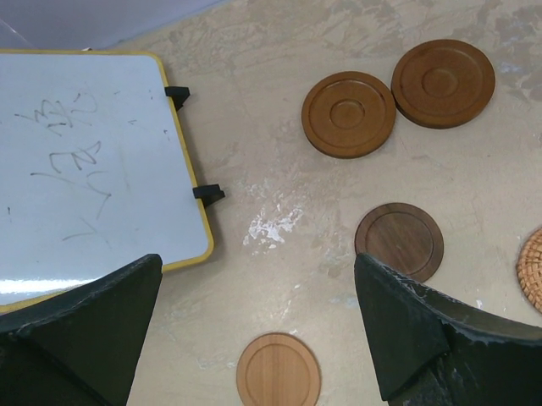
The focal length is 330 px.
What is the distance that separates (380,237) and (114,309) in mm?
298

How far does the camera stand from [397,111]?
386mm

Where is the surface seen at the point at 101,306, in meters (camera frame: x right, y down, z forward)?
(-0.051, 0.029, 0.095)

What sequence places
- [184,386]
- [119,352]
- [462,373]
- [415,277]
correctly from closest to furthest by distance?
1. [462,373]
2. [119,352]
3. [415,277]
4. [184,386]

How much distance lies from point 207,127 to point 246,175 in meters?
0.089

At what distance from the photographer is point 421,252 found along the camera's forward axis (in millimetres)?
341

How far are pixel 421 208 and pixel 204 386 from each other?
309 millimetres

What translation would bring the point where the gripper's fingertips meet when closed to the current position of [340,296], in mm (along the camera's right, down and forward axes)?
(78, 73, 205)

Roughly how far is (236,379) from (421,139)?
33.6 cm

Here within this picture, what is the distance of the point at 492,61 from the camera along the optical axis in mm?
376

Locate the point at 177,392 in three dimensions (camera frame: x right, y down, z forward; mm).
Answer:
(-110, 210, 366)

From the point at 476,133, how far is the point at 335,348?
28.0 centimetres

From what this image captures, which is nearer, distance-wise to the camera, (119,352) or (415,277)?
(119,352)

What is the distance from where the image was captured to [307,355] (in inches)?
13.42

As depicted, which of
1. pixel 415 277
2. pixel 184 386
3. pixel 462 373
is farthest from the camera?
pixel 184 386

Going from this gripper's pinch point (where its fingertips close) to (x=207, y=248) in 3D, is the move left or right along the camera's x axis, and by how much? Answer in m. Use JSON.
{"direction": "left", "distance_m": 0.067}

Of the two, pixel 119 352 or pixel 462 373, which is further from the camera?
pixel 119 352

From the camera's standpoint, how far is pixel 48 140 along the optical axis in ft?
1.154

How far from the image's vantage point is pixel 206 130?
1.425 feet

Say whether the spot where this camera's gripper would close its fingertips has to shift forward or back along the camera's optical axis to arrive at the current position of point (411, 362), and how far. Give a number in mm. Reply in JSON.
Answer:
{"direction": "back", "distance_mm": 60}

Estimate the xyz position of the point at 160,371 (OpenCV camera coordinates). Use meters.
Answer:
(-0.132, 0.191, 0.375)

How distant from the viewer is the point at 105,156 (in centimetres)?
36.7

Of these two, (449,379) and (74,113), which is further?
(74,113)

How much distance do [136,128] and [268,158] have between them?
161mm

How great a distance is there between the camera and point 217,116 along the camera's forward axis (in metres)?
0.436

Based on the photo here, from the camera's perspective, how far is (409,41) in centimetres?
40.3

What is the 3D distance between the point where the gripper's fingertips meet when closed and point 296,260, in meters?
0.229
